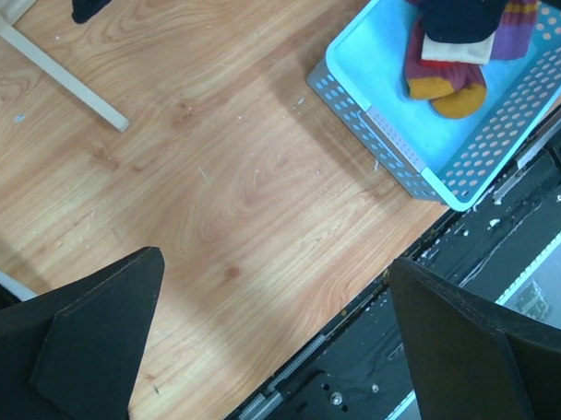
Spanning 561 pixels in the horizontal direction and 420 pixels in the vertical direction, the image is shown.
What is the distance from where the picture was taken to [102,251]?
1.249 feet

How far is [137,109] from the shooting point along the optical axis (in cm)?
38.6

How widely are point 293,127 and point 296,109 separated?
0.02m

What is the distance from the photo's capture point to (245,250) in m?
0.42

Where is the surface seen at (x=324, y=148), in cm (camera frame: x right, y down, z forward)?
(4.8, -6.8, 44.2)

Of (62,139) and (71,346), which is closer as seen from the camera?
(71,346)

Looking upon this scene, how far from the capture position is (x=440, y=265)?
1.603ft

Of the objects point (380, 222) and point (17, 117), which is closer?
point (17, 117)

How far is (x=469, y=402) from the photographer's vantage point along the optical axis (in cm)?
8.7

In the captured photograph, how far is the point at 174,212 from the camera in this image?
0.40m

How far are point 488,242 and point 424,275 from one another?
447 millimetres

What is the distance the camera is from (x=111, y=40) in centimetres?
37.8

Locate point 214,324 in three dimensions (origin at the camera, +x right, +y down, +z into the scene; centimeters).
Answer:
(-6.9, 11.9, 41.3)

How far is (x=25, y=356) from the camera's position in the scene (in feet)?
0.23

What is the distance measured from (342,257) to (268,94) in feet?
0.65

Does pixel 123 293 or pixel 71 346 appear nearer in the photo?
pixel 71 346

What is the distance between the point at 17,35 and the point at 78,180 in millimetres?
133

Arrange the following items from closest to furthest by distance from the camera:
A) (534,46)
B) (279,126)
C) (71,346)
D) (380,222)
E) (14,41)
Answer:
(71,346) → (14,41) → (279,126) → (380,222) → (534,46)

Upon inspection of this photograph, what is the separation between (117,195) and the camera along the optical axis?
383 millimetres

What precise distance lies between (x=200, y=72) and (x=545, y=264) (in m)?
0.50

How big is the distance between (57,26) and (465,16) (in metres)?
0.41

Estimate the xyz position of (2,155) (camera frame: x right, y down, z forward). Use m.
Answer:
(-0.253, -0.050, 0.355)

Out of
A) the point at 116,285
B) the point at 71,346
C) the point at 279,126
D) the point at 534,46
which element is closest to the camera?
the point at 71,346
